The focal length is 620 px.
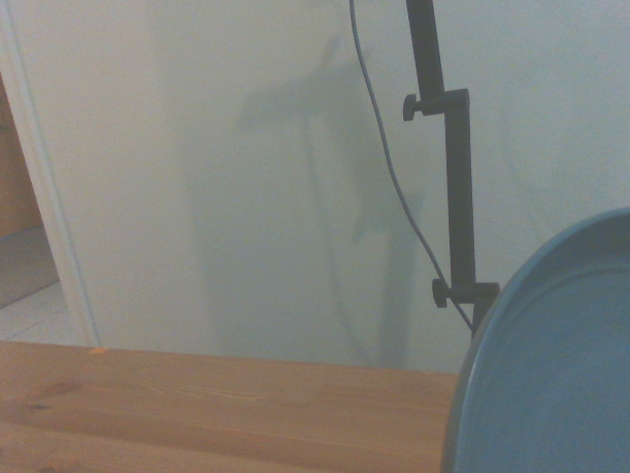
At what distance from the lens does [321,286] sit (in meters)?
0.99

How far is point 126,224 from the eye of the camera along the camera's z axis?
113.2 centimetres

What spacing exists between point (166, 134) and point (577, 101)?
2.051 feet

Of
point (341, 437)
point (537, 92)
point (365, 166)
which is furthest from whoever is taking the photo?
point (365, 166)

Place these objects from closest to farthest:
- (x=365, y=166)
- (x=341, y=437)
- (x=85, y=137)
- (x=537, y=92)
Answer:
(x=341, y=437), (x=537, y=92), (x=365, y=166), (x=85, y=137)

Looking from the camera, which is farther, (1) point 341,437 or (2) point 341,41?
(2) point 341,41

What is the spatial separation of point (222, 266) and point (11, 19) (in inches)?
22.39

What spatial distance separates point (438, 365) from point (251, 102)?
486 millimetres

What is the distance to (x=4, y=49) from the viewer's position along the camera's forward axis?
1.13 meters

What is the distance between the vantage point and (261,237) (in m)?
1.01

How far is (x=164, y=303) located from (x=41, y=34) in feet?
1.67

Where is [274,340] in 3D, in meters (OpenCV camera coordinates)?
(-0.068, 0.176, 1.065)

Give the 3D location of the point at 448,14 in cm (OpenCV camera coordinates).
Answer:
(16.6, -27.7, 78.5)

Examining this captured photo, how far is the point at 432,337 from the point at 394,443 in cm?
43.9

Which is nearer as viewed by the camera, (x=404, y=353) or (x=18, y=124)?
(x=404, y=353)

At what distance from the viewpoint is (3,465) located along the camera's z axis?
0.57 metres

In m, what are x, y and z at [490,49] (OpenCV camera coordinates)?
(0.217, -0.232, 0.776)

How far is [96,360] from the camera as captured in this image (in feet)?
2.50

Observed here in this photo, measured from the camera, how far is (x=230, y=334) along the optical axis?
1.10 metres

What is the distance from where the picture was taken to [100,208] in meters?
1.15

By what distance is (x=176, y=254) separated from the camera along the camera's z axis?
3.612ft

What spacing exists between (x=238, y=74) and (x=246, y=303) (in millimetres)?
377

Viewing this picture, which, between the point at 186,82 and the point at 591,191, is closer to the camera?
the point at 591,191
